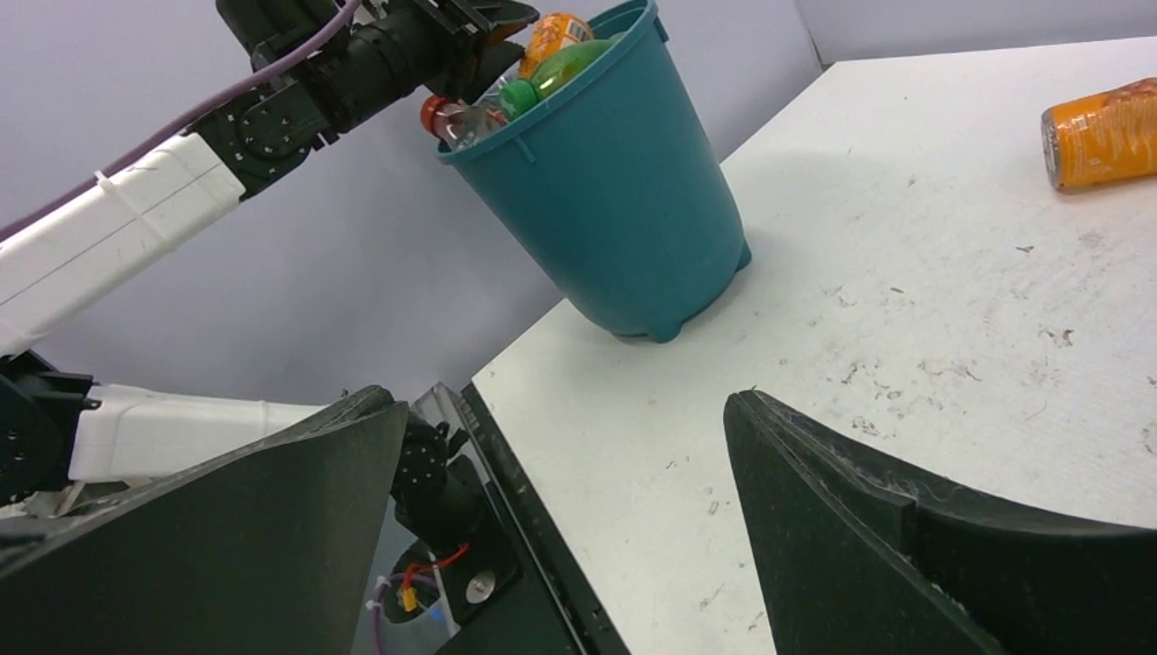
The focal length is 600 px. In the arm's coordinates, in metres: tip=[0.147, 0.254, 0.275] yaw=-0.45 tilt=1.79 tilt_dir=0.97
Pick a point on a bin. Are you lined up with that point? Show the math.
Bin: pixel (628, 205)
Where the gripper would land if lowered vertically: below the image
Offset right in the image ≈ -0.015 m
Offset up in the image ≈ 0.368 m
Image right, in the arm's axes = (cos(yaw), sin(yaw)) = (cos(-0.45), sin(-0.45)) = (0.900, -0.435)
Image up, in the arm's axes = (-sin(yaw), cos(yaw)) = (0.435, 0.900)
Move = offset right × image right + offset up × image up = -0.015 × (0.900, -0.435) + 0.368 × (0.435, 0.900) = (0.147, 0.338) m
Target = tip + move = (0.147, 0.254) + (0.147, 0.338) = (0.294, 0.592) m
Distance to move = √(0.147² + 0.338²) = 0.369 m
Lined up (within 0.02 m)? 0.369 ≥ 0.02, so no
